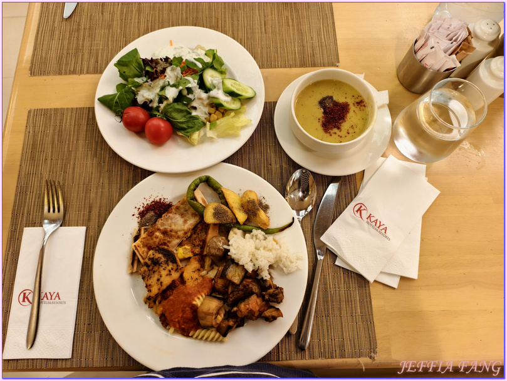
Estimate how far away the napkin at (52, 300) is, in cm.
42.9
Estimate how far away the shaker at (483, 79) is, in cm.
46.5
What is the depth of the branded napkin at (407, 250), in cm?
45.1
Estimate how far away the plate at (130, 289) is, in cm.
42.7
